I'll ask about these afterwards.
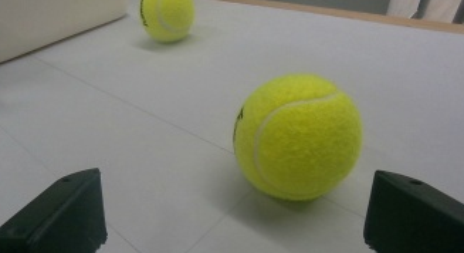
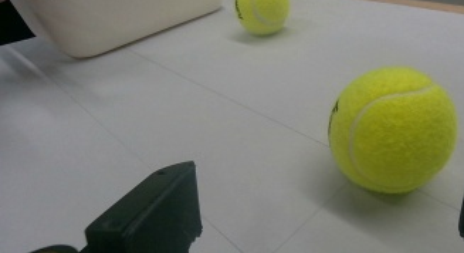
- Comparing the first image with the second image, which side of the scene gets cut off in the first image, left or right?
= left
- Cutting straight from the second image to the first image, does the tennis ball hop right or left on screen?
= left
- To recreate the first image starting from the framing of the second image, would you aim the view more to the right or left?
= right
